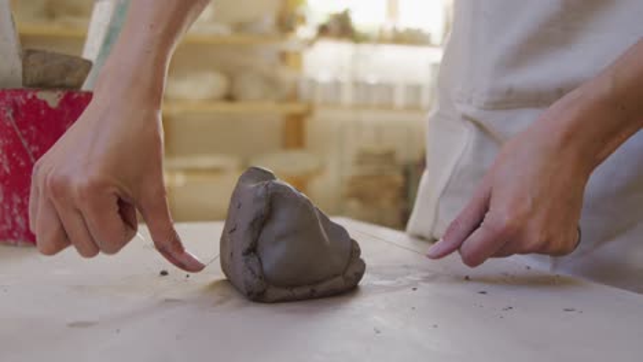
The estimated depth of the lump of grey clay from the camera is 1.014 m.
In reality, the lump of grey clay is 0.140 m wide.
